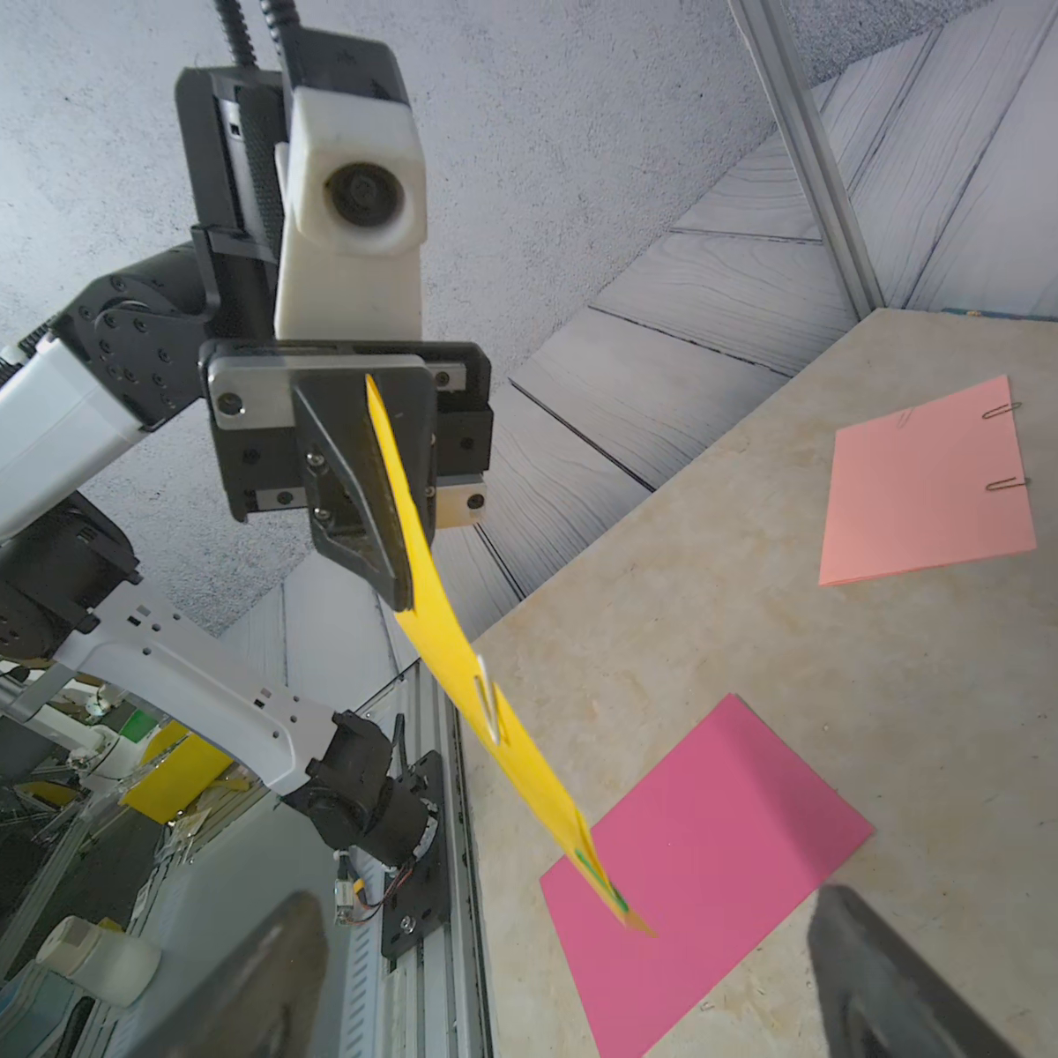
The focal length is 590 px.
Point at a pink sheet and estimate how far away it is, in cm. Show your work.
Position in the image: (732, 831)
Edge pixels: (576, 983), (804, 761)
Size in pixels = √((804 - 576)² + (983 - 761)²) = 318 px
Physical size ≈ 20.3 cm
Depth = focal length × physical size / size in pixels = 590 × 20.3 / 318 = 37.7 cm
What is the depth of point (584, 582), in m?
0.710
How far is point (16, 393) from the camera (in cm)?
30.7
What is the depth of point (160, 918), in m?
0.775
